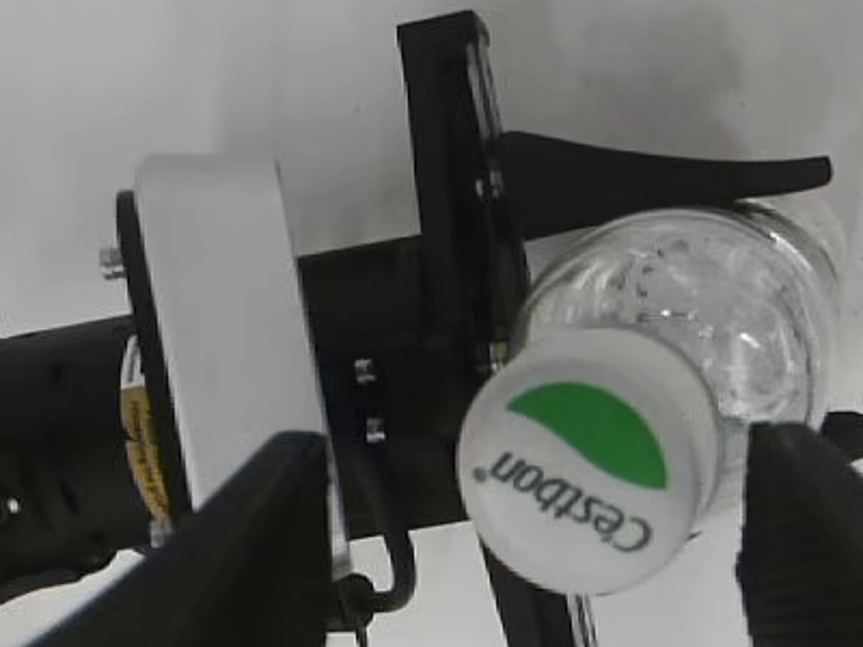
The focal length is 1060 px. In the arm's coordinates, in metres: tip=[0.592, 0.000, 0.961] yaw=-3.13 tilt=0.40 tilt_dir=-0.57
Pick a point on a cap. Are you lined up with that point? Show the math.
Cap: at (598, 482)
Going straight down, the gripper lands at: (548, 495)
Error right in the picture ~ 0.006 m
Error up in the picture ~ 0.002 m
Picture right, in the arm's axes = (cos(yaw), sin(yaw)) = (cos(-3.13), sin(-3.13)) = (-1.000, -0.012)
Picture up, in the arm's axes = (-sin(yaw), cos(yaw)) = (0.012, -1.000)
Move = error right * picture right + error up * picture up = 0.006 * (-1.000, -0.012) + 0.002 * (0.012, -1.000) = (-0.006, -0.002) m
New position = tip + move = (0.592, 0.000) + (-0.006, -0.002) = (0.586, -0.002) m
Distance to move = sqrt((-0.006)**2 + (-0.002)**2) = 0.006 m
Lined up (within 0.02 m)? 0.006 < 0.02, so yes
